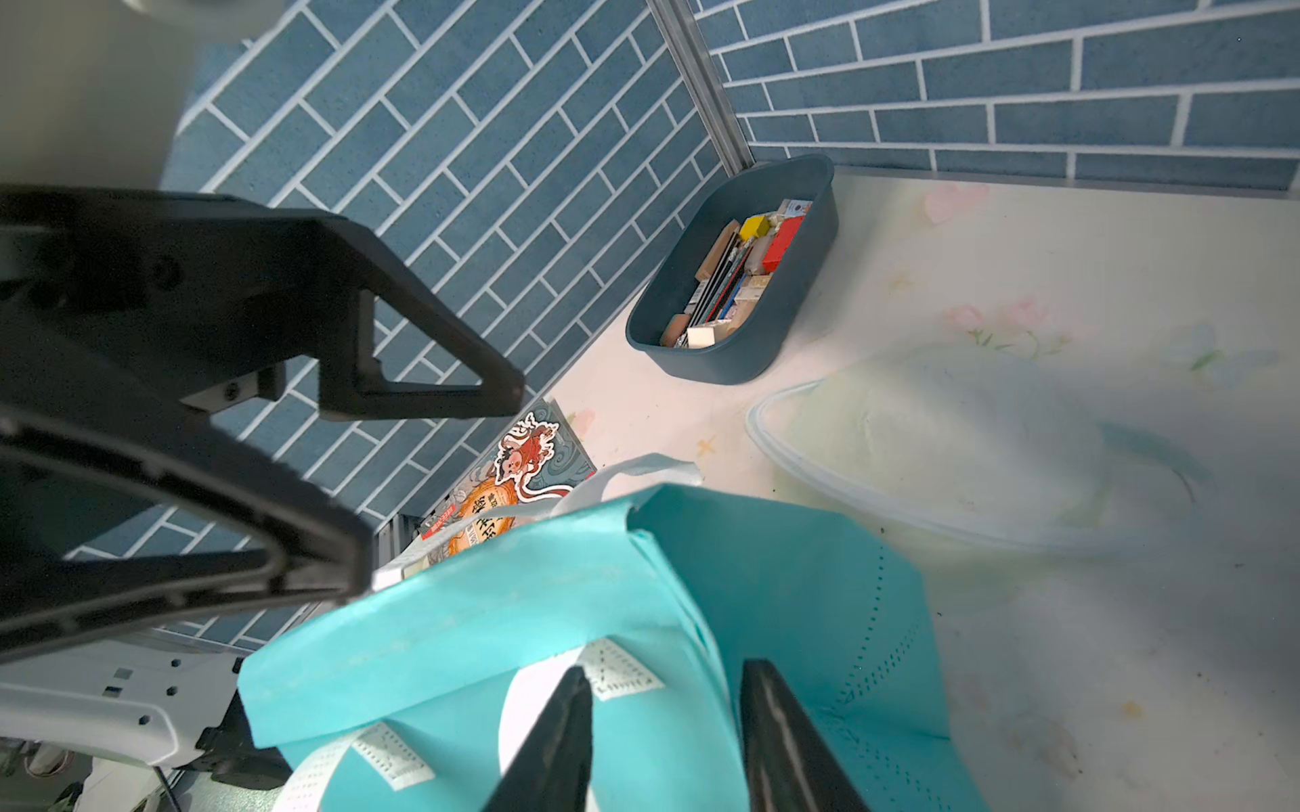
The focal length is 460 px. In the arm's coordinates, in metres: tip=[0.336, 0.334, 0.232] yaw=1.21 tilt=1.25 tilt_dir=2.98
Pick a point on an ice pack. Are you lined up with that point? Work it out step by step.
Ice pack: pixel (970, 450)
Where the gripper would land if it went straight down: (880, 791)
Gap right in the picture: about 0.109 m
Gap up in the picture: about 0.163 m
Picture right, in the arm's axes = (cos(yaw), sin(yaw)) = (cos(1.21), sin(1.21)) = (0.353, 0.936)
Picture up, in the arm's axes = (-sin(yaw), cos(yaw)) = (-0.936, 0.353)
Move = gap right * picture right + gap up * picture up = 0.109 * (0.353, 0.936) + 0.163 * (-0.936, 0.353) = (-0.114, 0.160) m
Target = tip + move = (0.336, 0.334) + (-0.114, 0.160) = (0.222, 0.494) m
Length of the move = sqrt((-0.114)^2 + 0.160^2) = 0.196 m
Lined up (within 0.02 m)? 0.196 >= 0.02, so no
